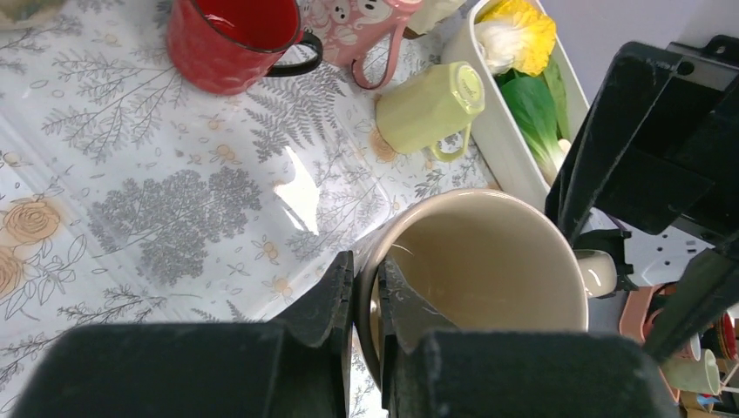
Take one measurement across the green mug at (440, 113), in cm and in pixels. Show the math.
True span ≈ 12.3 cm
Endpoints: (389, 144), (483, 89)
Apparent span = √((483 − 389)² + (144 − 89)²) = 109 px
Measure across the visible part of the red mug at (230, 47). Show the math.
True span ≈ 12.5 cm
Endpoints: (167, 47), (322, 47)
Apparent span = 322 − 167 = 155 px
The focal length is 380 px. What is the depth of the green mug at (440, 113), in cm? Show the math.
Depth = focal length × true span / apparent span = 380 × 12.3 / 109 = 42.9 cm
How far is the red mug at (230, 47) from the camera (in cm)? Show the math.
Depth = focal length × true span / apparent span = 380 × 12.5 / 155 = 30.6 cm
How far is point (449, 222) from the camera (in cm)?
18.2
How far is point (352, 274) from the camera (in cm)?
12.2
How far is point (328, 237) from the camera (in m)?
0.385
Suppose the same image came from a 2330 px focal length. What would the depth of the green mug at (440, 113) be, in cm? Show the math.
Depth = focal length × true span / apparent span = 2330 × 12.3 / 109 = 262.9 cm
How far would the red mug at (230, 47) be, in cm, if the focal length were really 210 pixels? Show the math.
Depth = focal length × true span / apparent span = 210 × 12.5 / 155 = 16.9 cm
